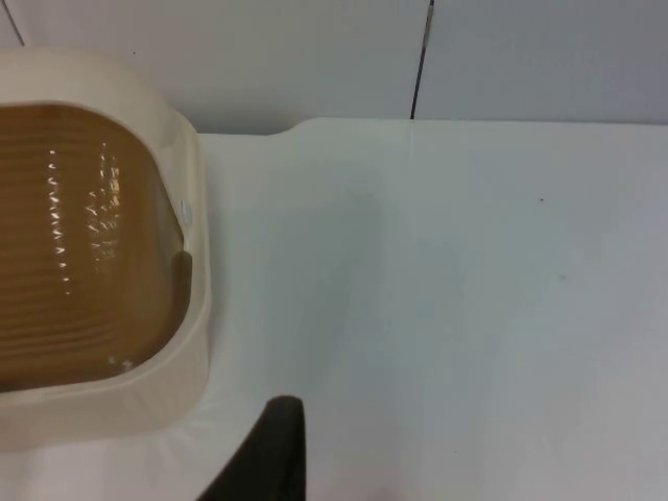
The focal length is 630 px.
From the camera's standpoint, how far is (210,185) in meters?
0.66

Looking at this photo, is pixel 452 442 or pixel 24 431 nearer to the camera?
pixel 24 431

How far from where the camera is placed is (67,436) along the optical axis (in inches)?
19.72

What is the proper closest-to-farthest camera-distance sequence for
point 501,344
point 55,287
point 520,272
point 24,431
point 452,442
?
point 55,287, point 24,431, point 452,442, point 501,344, point 520,272

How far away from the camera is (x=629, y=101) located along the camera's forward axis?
702mm

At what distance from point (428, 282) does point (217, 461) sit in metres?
0.25

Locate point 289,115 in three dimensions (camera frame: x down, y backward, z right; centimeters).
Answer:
(-17.4, -72.1, -4.9)

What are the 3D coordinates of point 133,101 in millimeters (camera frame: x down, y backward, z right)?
(-112, -428, -133)

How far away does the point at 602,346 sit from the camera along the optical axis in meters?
0.57

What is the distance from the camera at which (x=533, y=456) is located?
51.0 centimetres

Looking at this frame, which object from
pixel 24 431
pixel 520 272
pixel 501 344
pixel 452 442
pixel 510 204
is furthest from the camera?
pixel 510 204

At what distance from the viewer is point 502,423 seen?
20.64 inches

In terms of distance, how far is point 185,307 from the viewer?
434 mm

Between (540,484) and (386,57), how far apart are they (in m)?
0.43

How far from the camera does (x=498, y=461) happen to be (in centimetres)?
50.7

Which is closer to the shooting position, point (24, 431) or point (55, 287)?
point (55, 287)

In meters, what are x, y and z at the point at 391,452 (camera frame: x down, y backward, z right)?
(0.147, -0.509, 0.047)

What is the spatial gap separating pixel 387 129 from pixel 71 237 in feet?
1.34

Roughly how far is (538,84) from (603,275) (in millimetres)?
218

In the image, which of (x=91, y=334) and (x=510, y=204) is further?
(x=510, y=204)

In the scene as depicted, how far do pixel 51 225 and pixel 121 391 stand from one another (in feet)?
0.38

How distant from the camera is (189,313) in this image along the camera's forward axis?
436mm

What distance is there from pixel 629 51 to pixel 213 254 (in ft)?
1.51
